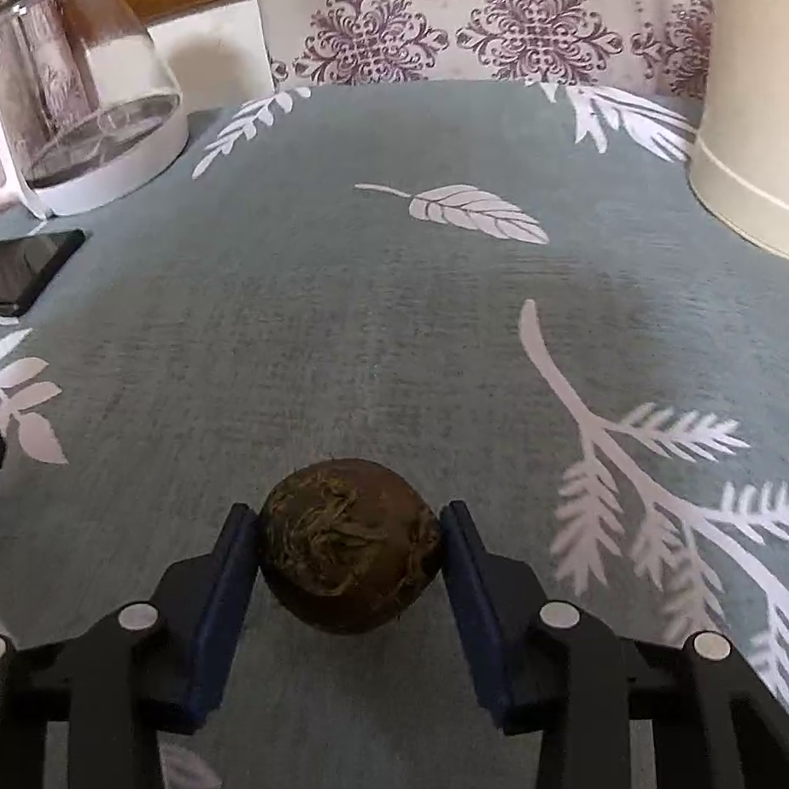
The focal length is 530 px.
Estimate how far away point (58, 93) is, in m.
0.301
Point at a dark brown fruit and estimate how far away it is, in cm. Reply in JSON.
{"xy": [351, 540], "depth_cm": 10.5}
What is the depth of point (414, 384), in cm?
18.0
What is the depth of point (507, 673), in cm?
6.6
